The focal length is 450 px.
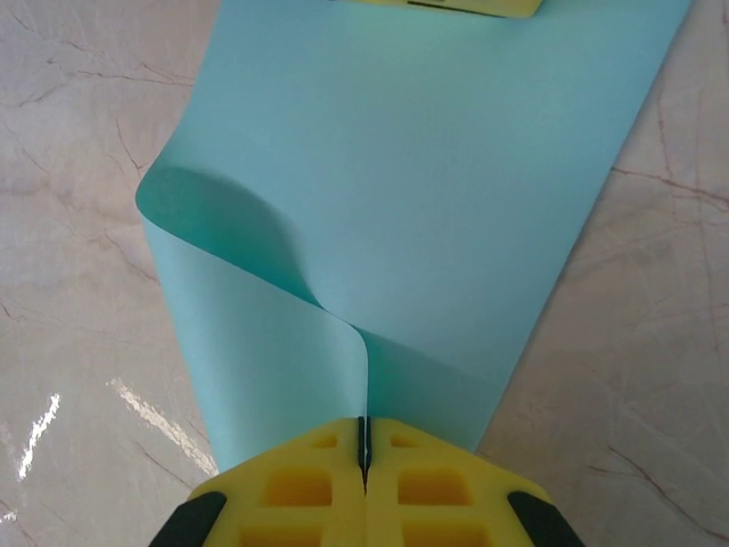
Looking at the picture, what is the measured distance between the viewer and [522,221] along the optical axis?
81 millimetres

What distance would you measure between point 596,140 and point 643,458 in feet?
0.179

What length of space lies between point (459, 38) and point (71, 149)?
0.115 meters

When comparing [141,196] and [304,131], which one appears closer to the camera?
[304,131]

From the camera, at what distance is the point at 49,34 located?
0.133 metres

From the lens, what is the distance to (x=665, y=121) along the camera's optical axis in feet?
0.235

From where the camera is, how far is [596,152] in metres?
0.076

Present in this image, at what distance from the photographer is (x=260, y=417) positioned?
10.4cm

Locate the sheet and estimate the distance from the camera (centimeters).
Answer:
(443, 171), 8.6 centimeters

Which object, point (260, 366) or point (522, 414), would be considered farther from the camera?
point (260, 366)

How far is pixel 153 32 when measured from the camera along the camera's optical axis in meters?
0.116

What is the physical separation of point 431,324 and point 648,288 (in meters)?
0.038

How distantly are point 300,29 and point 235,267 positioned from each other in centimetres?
5.5

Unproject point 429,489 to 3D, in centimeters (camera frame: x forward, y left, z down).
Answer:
(7.1, -1.1, 3.4)

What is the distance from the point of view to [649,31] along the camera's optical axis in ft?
0.236

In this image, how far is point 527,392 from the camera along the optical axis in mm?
83

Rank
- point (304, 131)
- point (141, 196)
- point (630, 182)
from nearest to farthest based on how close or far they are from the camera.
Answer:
1. point (630, 182)
2. point (304, 131)
3. point (141, 196)

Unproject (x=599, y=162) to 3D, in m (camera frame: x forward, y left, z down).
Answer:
(0.076, -0.041, -0.019)
